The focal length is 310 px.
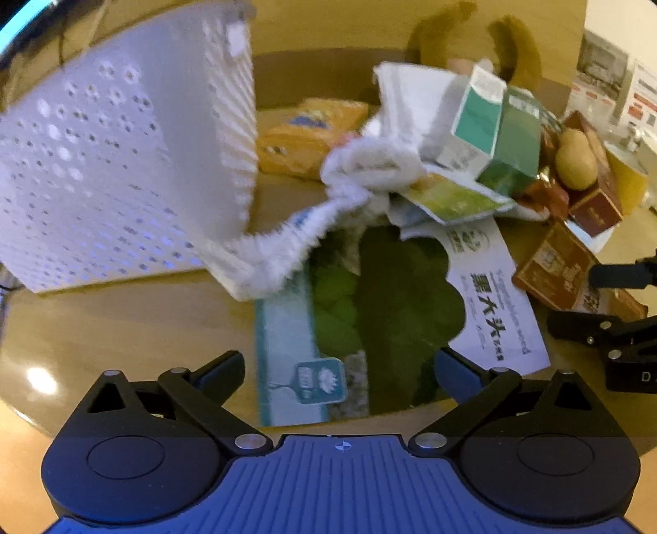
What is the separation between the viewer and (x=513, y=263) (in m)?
0.187

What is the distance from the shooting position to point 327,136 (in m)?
0.242

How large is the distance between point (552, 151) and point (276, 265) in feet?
0.858

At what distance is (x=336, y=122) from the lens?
261mm

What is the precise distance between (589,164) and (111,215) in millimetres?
355

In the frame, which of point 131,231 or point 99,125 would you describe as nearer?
point 99,125

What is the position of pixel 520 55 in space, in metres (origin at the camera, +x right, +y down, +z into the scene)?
(0.251, -0.307, 0.284)

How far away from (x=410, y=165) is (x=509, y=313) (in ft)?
0.383

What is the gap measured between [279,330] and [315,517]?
13.2cm

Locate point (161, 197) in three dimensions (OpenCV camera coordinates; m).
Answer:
(-0.098, -0.043, 0.143)

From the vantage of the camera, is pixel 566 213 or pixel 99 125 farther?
pixel 566 213

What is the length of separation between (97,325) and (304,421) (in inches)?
6.86

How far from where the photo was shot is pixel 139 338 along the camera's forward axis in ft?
0.561

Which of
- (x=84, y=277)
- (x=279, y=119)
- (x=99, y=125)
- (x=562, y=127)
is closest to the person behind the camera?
(x=99, y=125)

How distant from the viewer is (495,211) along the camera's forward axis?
18.9cm

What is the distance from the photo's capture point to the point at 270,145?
256 millimetres

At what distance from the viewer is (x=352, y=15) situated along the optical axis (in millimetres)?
294

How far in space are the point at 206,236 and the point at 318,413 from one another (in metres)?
0.122

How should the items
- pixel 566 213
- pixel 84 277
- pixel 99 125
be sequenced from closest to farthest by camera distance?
pixel 99 125 < pixel 84 277 < pixel 566 213

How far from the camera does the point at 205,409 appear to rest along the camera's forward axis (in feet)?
0.231

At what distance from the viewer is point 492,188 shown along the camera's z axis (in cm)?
21.5

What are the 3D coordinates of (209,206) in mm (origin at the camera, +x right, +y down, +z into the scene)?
(-76, -41, 163)

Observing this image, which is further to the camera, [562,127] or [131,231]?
[562,127]
